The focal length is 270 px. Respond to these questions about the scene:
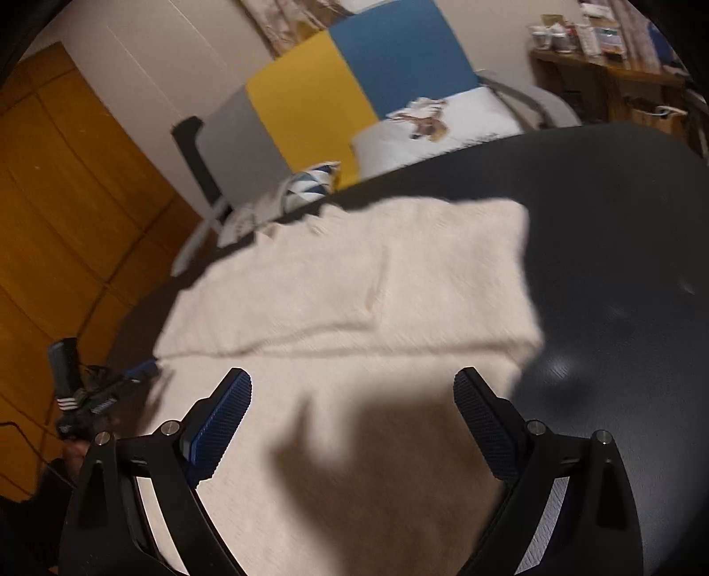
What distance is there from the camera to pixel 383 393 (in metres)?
0.169

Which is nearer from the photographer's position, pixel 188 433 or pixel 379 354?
pixel 188 433

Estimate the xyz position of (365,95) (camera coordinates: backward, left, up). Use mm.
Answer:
(-717, -50, 649)

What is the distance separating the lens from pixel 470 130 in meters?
0.542

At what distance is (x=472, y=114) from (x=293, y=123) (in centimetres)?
60.4

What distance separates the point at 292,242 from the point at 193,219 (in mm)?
1544

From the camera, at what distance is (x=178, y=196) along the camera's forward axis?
140.2 centimetres

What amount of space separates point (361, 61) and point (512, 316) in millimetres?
909

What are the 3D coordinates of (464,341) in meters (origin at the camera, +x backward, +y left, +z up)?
(-0.157, -0.071, -0.028)

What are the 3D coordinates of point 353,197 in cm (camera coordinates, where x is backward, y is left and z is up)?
(-38.4, -0.5, 14.3)

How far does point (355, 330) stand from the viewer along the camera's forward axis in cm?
20.4

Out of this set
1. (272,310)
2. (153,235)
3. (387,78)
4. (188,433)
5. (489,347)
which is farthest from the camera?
(153,235)

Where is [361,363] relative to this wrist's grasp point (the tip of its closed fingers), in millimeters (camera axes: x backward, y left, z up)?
(-64, -7, -12)

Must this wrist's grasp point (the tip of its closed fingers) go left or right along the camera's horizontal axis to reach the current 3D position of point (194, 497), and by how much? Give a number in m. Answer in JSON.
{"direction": "left", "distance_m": 0.038}

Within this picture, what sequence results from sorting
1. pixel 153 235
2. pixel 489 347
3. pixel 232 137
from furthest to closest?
pixel 153 235
pixel 232 137
pixel 489 347

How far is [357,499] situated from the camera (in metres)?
0.129

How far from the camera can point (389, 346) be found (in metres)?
0.185

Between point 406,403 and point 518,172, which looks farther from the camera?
point 518,172

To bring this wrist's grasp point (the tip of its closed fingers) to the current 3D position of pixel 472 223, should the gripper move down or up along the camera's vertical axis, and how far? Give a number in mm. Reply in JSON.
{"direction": "up", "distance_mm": 95}

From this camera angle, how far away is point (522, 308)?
0.469 feet

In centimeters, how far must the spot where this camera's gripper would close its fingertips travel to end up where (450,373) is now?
6.7

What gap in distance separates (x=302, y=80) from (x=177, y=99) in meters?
0.770

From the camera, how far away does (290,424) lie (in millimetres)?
188

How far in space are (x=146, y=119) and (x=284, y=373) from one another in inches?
65.46

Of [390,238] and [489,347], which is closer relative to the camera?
[489,347]

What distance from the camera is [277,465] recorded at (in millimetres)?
169

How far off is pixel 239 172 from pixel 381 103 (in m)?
0.633
